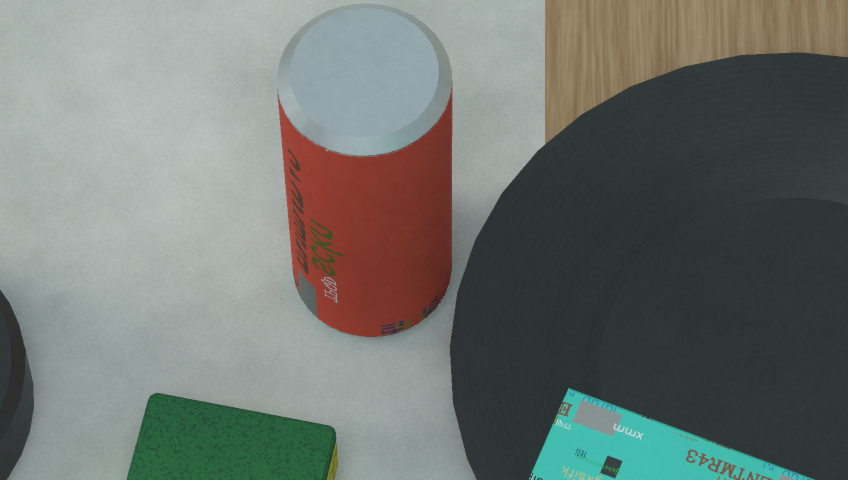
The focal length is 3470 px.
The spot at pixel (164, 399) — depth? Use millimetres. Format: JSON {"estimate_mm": 1115}
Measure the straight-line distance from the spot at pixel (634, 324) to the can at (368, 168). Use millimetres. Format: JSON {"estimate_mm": 145}
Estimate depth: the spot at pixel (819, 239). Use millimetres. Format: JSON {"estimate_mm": 1165}
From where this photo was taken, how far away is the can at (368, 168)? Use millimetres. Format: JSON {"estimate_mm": 1045}
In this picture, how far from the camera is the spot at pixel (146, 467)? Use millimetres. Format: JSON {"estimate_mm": 1104}
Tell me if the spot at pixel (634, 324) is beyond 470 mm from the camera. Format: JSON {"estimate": true}
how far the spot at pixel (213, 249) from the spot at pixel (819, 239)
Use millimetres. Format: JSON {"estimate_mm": 204}
